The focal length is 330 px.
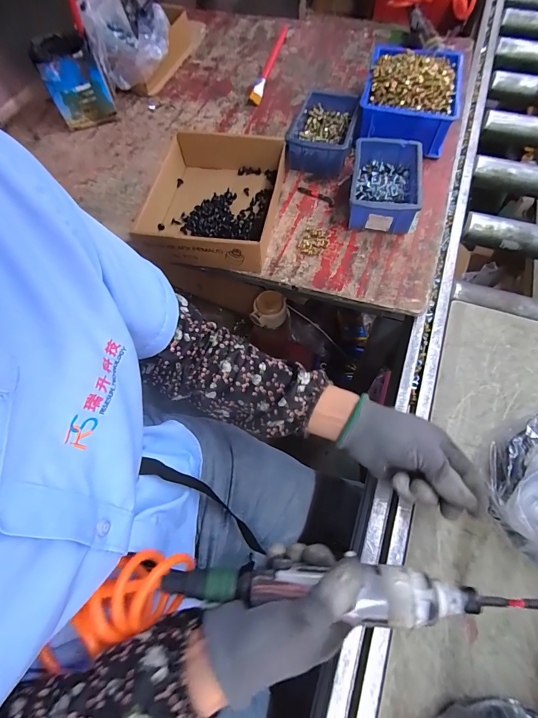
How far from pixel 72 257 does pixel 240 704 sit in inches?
12.47

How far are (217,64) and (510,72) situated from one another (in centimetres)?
63.7

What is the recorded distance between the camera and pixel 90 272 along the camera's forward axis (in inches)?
9.37

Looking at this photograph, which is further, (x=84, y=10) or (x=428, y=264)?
(x=84, y=10)

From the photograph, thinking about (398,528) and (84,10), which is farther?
(84,10)

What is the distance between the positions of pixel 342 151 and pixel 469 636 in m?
0.609

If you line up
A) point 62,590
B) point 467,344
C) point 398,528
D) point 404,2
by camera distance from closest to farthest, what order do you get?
point 62,590 → point 398,528 → point 467,344 → point 404,2

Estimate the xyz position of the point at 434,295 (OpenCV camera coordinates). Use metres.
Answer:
(0.237, -0.091, 0.472)

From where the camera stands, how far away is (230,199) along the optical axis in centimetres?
52.5

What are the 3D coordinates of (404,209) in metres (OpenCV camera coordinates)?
(0.179, -0.197, 0.436)

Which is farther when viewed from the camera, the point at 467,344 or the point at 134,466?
the point at 467,344

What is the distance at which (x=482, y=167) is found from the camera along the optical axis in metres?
0.602

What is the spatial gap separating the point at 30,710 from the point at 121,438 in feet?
0.664

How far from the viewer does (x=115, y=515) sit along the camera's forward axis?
0.259 metres

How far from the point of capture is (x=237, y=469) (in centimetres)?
47.1

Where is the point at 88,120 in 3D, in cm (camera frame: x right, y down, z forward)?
(-33.2, -44.0, 62.3)

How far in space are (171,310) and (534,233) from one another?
56.9cm

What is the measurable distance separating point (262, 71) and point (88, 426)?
803 mm

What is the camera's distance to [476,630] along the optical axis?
305 millimetres

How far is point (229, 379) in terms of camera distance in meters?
0.376

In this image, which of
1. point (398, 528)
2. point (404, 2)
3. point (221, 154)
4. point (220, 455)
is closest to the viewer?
point (398, 528)

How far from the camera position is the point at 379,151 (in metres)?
0.508

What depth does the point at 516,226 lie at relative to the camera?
20.62 inches
